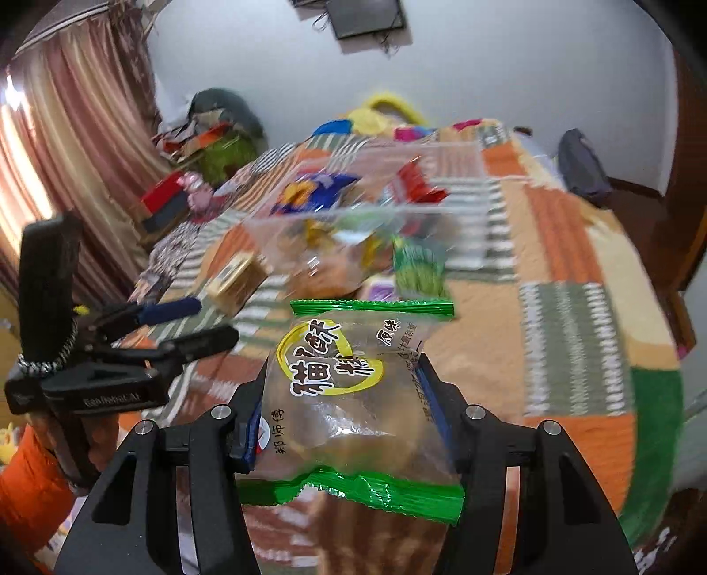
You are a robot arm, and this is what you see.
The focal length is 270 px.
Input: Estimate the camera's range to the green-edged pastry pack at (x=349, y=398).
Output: about 84 millimeters
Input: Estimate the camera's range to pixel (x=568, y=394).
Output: about 127 millimeters
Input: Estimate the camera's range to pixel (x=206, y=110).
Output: about 1379 millimeters
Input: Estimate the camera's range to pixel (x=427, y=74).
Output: about 1090 millimeters
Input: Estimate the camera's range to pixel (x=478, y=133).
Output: about 575 millimeters
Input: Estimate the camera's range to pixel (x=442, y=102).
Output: about 1196 millimeters
